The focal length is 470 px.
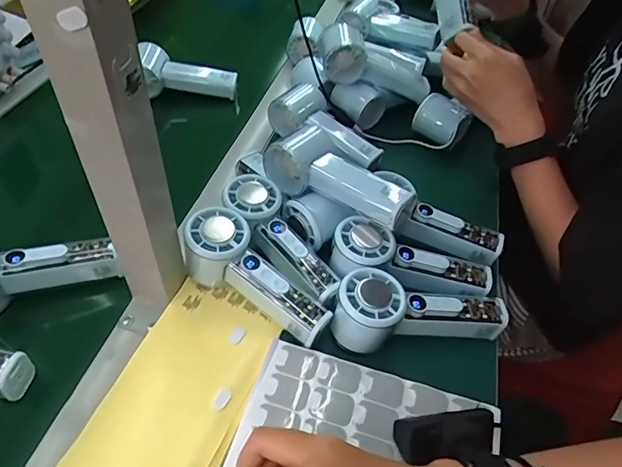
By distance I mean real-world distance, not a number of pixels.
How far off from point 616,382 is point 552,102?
17.87 inches

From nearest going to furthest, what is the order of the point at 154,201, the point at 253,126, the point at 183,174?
the point at 154,201, the point at 253,126, the point at 183,174

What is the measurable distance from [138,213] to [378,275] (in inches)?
8.08

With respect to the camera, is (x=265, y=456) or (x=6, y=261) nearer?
(x=265, y=456)

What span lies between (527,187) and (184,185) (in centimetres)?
50.8

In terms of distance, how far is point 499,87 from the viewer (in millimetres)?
500

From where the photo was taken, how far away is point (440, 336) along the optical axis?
42.4 cm

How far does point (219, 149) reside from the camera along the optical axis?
72.6 centimetres

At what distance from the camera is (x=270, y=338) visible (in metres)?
0.411

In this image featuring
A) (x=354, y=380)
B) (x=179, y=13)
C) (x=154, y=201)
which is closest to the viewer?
(x=154, y=201)

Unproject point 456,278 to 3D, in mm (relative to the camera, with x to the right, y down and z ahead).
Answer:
(139, 43, 446)

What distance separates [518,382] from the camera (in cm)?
76.1

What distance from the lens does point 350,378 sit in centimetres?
39.1

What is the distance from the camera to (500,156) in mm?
541

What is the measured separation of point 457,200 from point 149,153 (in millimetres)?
450

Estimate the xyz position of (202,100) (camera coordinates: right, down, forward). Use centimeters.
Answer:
(-15.4, -18.9, 66.2)

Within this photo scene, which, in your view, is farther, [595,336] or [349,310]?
[595,336]

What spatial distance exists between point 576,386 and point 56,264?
0.756 m

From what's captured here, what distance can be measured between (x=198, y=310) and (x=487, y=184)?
386mm

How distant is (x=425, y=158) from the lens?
62.4 centimetres

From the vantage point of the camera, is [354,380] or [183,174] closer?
[354,380]

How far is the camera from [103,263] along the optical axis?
43.0 cm

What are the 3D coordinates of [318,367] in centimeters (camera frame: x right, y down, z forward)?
(0.6, 11.4, 39.4)
